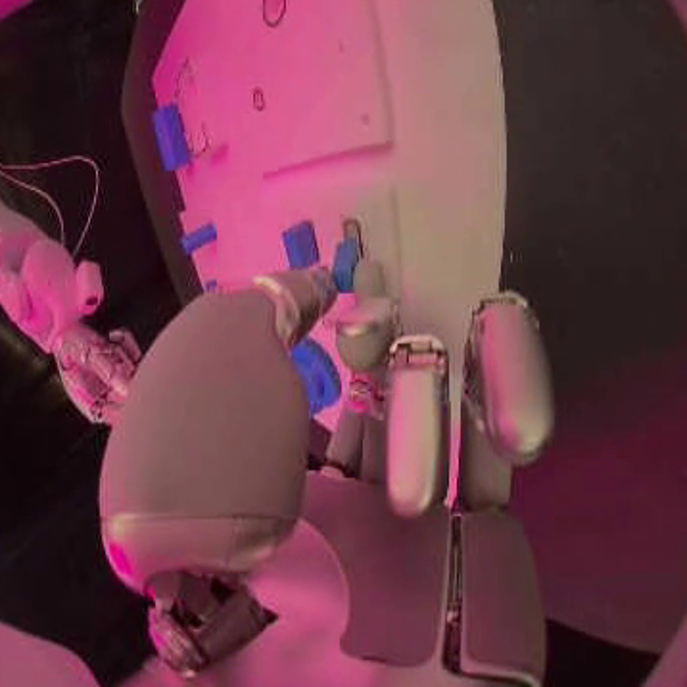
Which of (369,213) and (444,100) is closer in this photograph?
(444,100)

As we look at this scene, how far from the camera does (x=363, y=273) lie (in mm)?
129

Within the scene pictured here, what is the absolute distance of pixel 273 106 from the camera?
131 millimetres

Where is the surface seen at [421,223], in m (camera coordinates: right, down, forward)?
(0.039, -0.046, 0.120)

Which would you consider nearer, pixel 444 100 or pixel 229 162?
pixel 444 100

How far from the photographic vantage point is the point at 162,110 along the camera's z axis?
18.9 centimetres

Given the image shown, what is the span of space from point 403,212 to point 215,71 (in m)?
0.173

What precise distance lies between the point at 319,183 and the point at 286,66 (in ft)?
0.197

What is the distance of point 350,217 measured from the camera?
0.458 ft

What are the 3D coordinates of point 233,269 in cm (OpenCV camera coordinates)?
(-12.2, -6.6, 27.0)

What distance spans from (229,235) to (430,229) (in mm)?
206

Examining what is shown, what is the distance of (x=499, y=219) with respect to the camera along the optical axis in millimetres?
98

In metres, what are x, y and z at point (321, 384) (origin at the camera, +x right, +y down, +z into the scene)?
(-0.020, 0.030, 0.238)

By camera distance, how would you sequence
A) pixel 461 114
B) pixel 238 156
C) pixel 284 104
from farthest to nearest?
pixel 238 156 > pixel 284 104 > pixel 461 114

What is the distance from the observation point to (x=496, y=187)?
93mm

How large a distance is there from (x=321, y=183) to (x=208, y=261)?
0.235 meters

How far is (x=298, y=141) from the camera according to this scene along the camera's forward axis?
13.3cm

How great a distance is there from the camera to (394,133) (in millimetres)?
106

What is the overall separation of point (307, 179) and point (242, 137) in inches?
2.72

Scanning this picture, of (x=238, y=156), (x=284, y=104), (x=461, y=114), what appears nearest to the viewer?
(x=461, y=114)

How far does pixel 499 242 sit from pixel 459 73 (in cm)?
5.9

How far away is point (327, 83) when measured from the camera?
105 millimetres

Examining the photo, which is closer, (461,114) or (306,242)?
(461,114)
